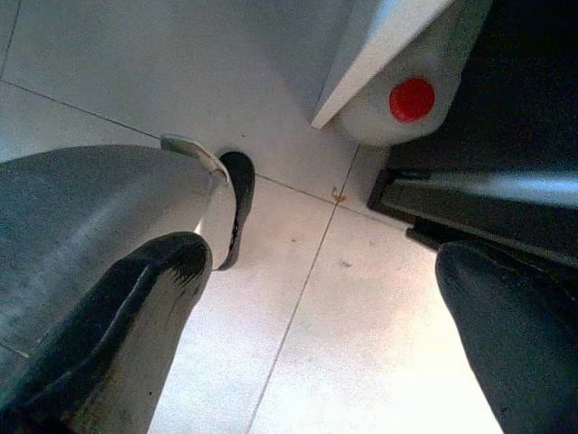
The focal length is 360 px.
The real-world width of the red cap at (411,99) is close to fifty-one millimetres.
